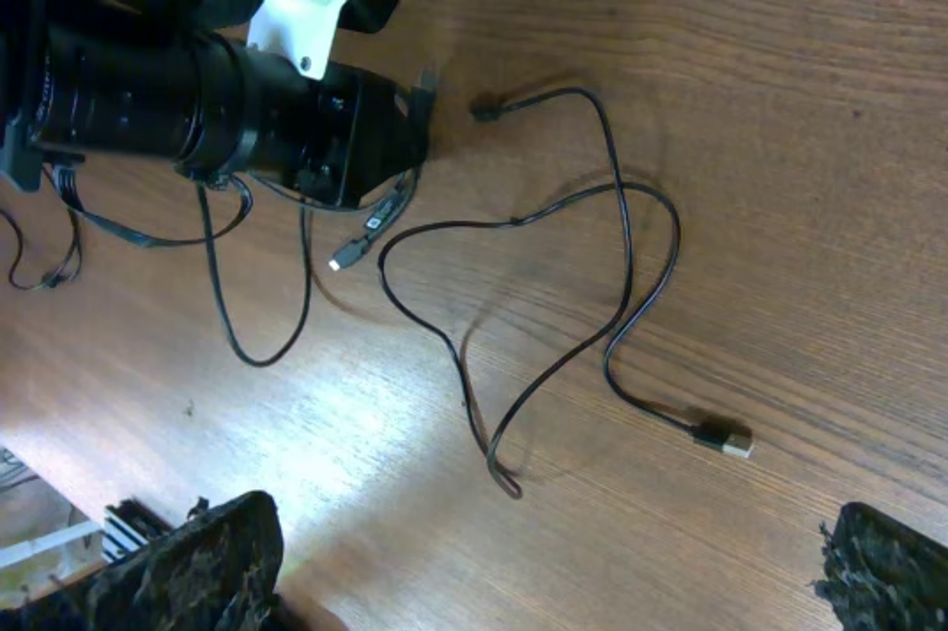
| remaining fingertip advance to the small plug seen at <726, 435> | 178mm |
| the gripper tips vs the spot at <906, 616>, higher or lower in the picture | Higher |
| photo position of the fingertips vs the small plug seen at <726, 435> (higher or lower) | Lower |
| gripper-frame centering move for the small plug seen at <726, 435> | Right 86mm, down 111mm |
